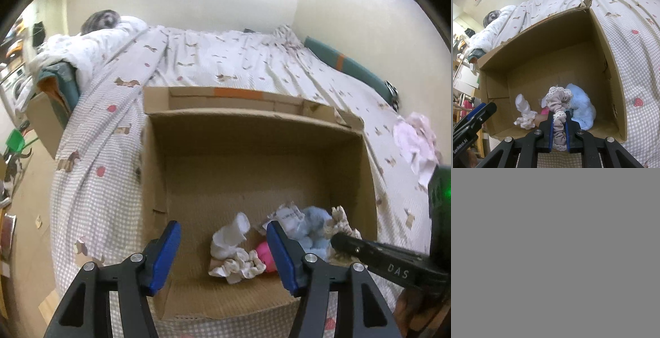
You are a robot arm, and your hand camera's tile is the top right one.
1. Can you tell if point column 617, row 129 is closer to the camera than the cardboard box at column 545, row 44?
Yes.
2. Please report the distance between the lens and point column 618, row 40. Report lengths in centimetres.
About 20.2 centimetres.
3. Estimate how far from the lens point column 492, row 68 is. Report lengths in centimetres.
About 21.9 centimetres.
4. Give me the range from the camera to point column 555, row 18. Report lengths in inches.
About 4.5 inches.
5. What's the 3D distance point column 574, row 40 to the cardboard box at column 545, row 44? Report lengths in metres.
About 0.062 metres.
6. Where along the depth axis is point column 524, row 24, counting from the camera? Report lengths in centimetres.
About 60.0 centimetres.
